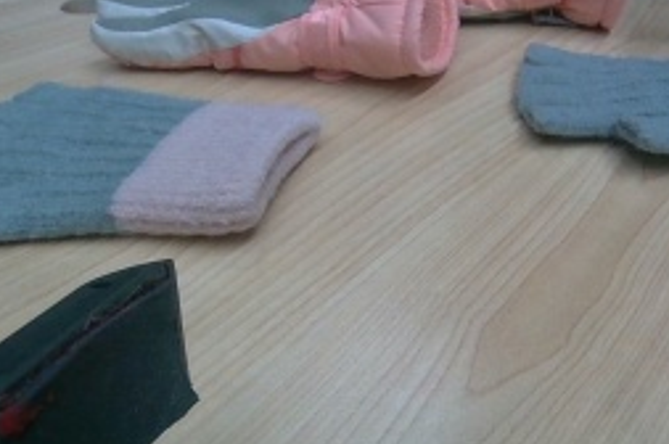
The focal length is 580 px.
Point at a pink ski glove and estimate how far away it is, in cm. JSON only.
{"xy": [305, 6], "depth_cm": 28.4}
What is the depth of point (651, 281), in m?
0.185
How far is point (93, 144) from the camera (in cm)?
23.6
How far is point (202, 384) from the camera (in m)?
0.155
